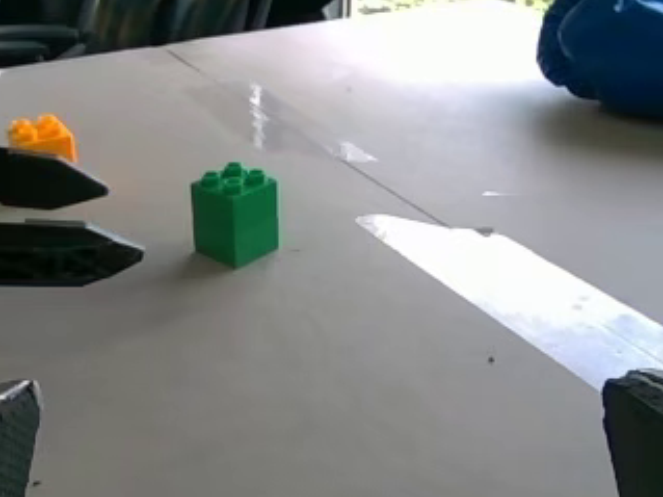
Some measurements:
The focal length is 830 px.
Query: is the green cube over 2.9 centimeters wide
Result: yes
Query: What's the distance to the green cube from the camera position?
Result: approximately 39.2 centimeters
